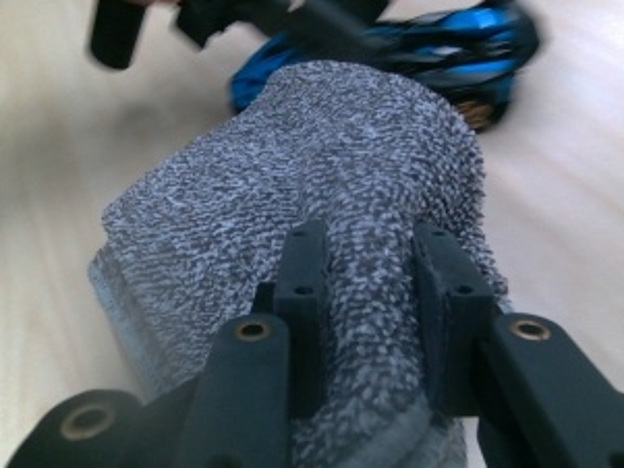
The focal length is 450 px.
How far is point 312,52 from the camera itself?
0.192 metres

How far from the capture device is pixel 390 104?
12.3cm

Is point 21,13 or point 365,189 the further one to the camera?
point 21,13

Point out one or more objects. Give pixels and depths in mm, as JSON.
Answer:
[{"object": "grey cloth", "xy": [303, 191], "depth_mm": 104}, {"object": "toy car", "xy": [448, 46], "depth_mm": 201}]

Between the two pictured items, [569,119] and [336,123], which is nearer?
[336,123]

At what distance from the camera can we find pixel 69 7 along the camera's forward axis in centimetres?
37.4

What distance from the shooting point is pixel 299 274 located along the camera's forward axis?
0.249 ft

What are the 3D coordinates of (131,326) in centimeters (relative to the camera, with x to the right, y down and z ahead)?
(-5.0, 2.6, 12.7)

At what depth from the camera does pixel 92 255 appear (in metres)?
0.203

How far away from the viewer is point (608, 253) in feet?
0.519

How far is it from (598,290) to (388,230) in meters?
0.105

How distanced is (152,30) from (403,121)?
0.900 feet

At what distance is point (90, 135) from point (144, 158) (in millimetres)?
47

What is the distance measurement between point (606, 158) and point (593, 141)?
11 millimetres

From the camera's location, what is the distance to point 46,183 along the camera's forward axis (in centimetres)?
24.0

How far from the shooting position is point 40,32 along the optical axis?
0.355m

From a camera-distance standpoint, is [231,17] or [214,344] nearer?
[214,344]

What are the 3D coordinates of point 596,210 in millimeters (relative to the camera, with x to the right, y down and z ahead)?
(110, -9, 170)
